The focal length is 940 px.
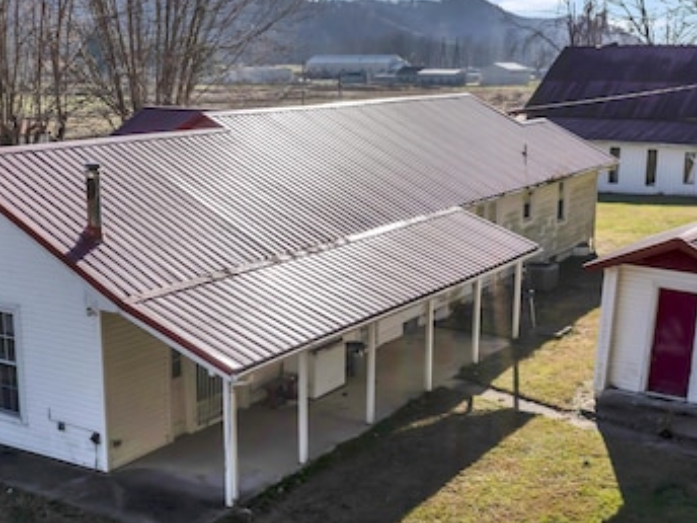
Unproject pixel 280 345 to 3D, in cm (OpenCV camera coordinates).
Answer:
(-86, 107, 1190)

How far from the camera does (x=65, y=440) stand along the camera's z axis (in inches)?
514

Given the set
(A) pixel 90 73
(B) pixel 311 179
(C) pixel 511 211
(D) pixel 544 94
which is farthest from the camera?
(D) pixel 544 94

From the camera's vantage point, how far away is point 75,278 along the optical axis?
12.3m

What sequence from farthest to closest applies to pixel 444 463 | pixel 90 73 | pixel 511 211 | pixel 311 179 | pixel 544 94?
1. pixel 544 94
2. pixel 90 73
3. pixel 511 211
4. pixel 311 179
5. pixel 444 463

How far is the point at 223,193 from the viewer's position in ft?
52.6

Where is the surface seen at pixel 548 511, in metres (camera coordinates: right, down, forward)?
(2.51, 3.17, 12.02)

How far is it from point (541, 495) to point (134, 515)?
530cm

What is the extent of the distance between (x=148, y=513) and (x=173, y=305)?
268cm

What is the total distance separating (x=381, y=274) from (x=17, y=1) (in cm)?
1940

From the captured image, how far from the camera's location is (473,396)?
54.2 feet

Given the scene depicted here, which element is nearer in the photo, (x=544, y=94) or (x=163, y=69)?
(x=163, y=69)

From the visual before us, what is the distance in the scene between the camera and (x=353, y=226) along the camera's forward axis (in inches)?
666

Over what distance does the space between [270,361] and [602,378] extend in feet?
23.9

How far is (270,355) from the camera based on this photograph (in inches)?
455

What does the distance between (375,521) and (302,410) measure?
207 centimetres

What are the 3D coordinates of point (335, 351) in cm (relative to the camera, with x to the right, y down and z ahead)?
(-23, 151, 1576)

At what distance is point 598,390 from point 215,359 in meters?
7.97

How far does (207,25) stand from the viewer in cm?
3582

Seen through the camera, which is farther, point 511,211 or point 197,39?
point 197,39

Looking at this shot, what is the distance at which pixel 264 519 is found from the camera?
1162 cm

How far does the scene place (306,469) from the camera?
43.1 ft
